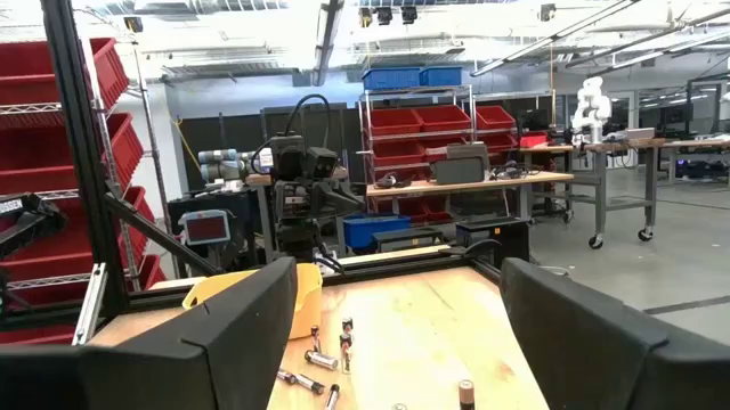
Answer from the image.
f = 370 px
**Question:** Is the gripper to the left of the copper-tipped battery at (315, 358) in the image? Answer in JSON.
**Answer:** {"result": false}

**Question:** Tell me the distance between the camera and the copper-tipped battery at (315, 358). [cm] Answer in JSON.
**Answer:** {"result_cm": 48.8}

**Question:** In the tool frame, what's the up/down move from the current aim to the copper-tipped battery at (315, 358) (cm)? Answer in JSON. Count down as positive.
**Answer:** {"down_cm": 30.4}

